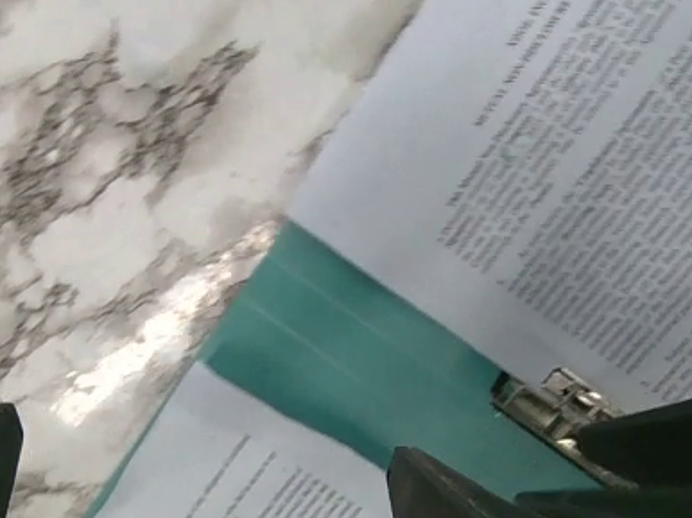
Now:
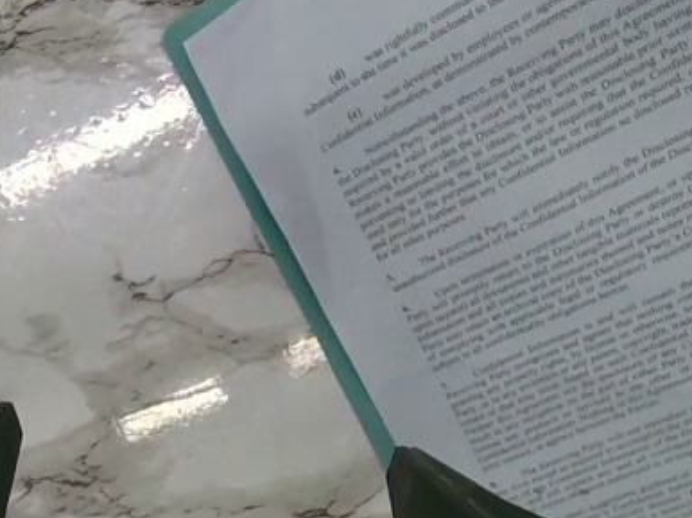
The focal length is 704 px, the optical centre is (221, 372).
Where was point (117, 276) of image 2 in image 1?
out of view
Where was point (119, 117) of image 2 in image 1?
out of view
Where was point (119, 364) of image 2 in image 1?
out of view
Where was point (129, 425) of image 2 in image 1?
out of view
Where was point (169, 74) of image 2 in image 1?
out of view
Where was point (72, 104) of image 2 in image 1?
out of view
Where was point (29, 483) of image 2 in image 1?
out of view
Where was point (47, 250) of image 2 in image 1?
out of view
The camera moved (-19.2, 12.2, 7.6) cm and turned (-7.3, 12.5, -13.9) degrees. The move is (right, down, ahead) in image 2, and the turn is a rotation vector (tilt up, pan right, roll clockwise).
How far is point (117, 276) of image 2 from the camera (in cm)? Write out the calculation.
Match in image 1: out of view, so can't triangulate
Estimated depth ≈ 25.8 cm
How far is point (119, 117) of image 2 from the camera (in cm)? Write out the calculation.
Match in image 1: out of view, so can't triangulate
Estimated depth ≈ 24.1 cm
